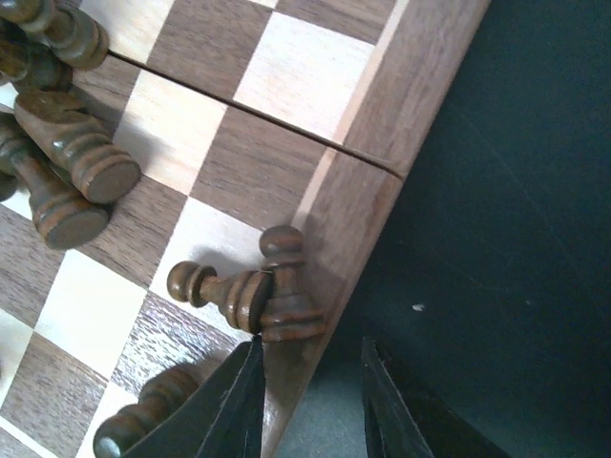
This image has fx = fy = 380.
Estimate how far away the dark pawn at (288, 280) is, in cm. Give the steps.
Real size ≈ 2.8 cm
Edge pixels: (283, 225), (294, 339)
Size in the image = √((294 − 283)² + (339 − 225)²) = 115 px
Distance = focal length × real size ÷ size in the image = 380 × 2.8 ÷ 115 = 9.3 cm
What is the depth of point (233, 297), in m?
0.088
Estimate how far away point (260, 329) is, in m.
0.089
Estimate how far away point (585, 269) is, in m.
0.108
